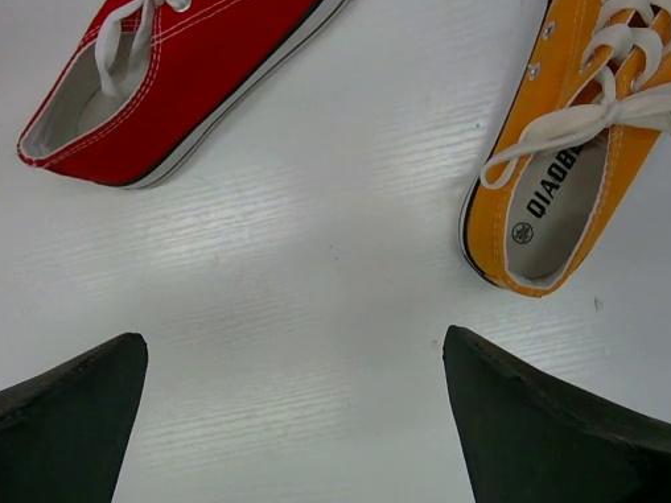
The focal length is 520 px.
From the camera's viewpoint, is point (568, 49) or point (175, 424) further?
point (175, 424)

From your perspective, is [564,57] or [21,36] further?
[21,36]

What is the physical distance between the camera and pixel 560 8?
244 millimetres

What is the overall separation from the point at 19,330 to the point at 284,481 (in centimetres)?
19.9

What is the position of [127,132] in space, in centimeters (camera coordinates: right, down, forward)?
(-10.3, -5.9, 25.6)

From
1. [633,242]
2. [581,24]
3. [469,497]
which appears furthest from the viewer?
[469,497]

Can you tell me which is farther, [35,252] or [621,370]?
[35,252]

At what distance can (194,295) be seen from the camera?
12.45 inches

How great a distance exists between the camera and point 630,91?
22.5cm

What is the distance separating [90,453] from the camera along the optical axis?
107 mm

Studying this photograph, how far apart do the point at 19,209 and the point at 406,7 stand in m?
0.264

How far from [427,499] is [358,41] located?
10.68 inches

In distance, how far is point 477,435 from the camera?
0.120 meters

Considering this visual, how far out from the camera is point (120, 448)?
0.125 metres

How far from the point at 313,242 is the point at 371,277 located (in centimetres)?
4.0

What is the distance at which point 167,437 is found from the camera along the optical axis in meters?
0.326

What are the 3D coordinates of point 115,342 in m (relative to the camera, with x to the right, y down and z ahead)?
(-0.055, 0.023, 0.128)

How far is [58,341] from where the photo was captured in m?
0.328

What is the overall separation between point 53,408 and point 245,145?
231 mm

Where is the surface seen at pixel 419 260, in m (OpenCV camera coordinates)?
(0.048, 0.006, 0.301)

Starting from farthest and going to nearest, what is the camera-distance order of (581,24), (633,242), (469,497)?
(469,497)
(633,242)
(581,24)

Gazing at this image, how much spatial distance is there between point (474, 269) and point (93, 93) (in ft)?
0.713

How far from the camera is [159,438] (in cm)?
32.7
